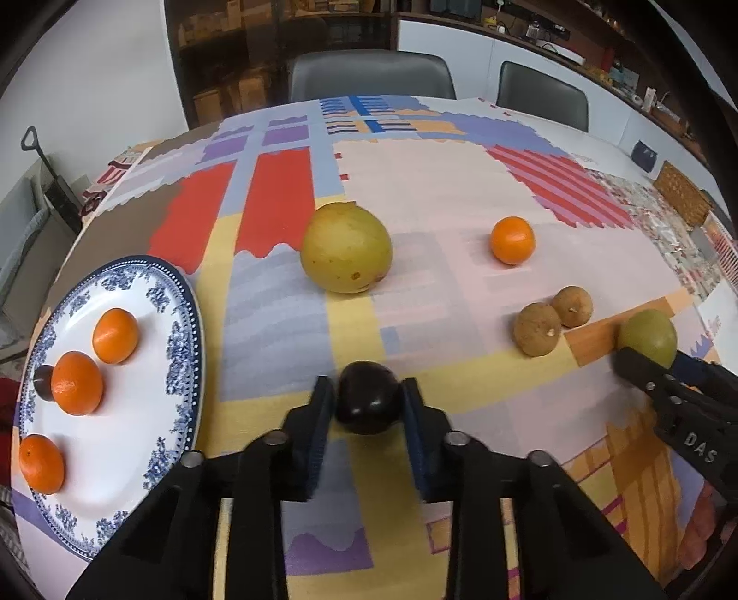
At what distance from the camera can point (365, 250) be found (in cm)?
12.9

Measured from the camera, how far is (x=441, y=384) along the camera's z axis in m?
0.130

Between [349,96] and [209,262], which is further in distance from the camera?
[349,96]

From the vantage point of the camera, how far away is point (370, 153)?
265 millimetres

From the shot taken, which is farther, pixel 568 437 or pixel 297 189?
pixel 297 189

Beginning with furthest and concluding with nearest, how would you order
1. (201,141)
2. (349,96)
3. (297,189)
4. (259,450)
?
(349,96), (201,141), (297,189), (259,450)

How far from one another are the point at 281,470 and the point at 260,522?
0.079 ft

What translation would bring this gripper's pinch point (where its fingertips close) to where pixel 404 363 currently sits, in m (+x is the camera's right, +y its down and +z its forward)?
(0.019, -0.011, 0.005)

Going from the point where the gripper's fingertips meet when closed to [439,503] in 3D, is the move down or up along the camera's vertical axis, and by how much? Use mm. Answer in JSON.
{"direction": "down", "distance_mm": 46}

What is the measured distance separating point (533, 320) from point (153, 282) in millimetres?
230

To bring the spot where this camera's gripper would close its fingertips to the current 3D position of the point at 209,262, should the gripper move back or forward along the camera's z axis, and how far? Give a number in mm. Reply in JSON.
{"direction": "forward", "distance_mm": 44}

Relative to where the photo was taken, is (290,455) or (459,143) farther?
(459,143)

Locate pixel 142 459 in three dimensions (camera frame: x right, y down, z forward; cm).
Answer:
(-11.1, 7.2, 9.4)

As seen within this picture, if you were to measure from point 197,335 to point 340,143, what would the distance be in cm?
26.3

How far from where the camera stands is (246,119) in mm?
374

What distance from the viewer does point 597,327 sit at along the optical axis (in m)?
0.147

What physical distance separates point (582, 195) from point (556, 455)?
31.1 centimetres

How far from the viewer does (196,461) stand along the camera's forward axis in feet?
0.208

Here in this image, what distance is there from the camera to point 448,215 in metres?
0.202

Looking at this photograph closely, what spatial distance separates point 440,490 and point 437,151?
317 mm

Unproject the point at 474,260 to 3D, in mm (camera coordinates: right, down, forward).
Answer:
(72, -35, 176)

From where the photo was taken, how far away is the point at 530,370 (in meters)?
0.133

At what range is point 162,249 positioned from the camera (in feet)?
0.610

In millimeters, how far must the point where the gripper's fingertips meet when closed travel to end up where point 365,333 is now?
28

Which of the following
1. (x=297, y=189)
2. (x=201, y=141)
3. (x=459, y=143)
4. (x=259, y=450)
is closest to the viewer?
(x=259, y=450)

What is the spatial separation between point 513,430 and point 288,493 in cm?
10.5

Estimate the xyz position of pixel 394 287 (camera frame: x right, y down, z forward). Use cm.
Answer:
(1.7, -1.5, 16.2)
